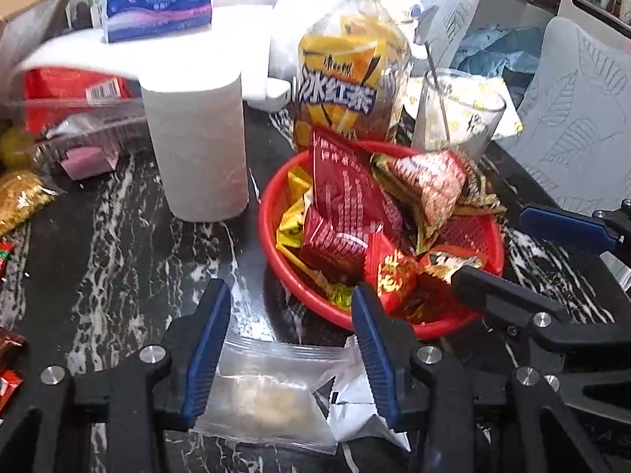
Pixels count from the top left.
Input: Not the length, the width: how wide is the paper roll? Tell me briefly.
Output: roughly 7.0 cm
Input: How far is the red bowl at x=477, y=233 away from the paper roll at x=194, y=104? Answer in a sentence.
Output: My estimate is 22.5 cm.
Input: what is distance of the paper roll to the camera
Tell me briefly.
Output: Approximately 21.7 cm.
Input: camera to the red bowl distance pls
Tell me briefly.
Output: Somewhere near 23.2 cm.
